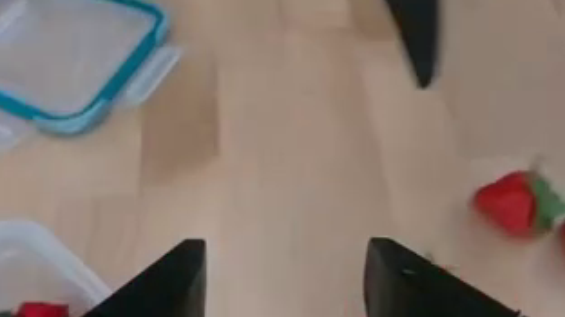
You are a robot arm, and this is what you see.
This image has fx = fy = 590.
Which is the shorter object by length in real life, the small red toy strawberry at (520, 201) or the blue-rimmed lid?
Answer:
The small red toy strawberry.
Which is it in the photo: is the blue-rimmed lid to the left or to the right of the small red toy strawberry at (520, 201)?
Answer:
Left.
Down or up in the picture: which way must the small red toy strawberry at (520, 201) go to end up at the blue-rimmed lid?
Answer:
Up.
